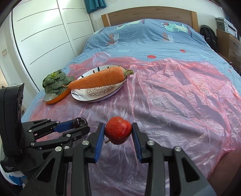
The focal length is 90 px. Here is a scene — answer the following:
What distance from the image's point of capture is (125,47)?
0.569 meters

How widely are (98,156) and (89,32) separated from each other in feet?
5.854

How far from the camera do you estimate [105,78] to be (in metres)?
0.244

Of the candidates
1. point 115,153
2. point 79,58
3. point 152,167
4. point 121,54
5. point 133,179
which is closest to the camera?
point 152,167

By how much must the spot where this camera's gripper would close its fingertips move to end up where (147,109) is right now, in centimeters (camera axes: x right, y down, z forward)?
(5.6, -2.1, 3.9)

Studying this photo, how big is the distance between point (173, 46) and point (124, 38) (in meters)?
0.476

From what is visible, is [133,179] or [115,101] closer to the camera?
[133,179]

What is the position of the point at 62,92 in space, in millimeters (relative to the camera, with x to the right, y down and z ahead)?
(-198, -32, 293)

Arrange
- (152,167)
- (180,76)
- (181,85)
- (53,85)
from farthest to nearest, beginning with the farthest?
(53,85) → (180,76) → (181,85) → (152,167)

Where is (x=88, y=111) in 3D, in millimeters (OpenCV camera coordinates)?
(-68, 25, 214)

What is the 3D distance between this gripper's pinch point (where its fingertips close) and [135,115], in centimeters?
5.2

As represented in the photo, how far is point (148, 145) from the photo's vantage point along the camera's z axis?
71mm

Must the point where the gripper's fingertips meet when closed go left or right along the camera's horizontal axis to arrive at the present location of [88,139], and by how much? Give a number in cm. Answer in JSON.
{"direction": "left", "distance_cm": 3.0}

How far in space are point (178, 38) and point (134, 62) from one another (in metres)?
0.744

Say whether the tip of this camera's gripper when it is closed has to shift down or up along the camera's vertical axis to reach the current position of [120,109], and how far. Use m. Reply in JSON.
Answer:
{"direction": "up", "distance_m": 0.020}

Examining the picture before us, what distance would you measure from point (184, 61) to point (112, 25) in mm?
1458

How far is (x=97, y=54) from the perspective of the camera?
0.395 m

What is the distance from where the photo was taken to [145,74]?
0.263 meters

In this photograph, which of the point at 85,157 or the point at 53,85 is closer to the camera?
the point at 85,157

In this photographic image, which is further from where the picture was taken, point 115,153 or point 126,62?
point 126,62

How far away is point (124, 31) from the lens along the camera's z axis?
735 mm

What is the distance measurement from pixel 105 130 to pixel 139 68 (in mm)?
242

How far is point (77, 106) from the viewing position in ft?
0.766

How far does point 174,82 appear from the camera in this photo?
0.688 ft

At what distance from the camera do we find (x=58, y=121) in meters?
0.151

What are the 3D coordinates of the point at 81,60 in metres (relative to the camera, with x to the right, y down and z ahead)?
(-0.263, -0.299, 0.599)

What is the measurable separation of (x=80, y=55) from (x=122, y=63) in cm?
64.1
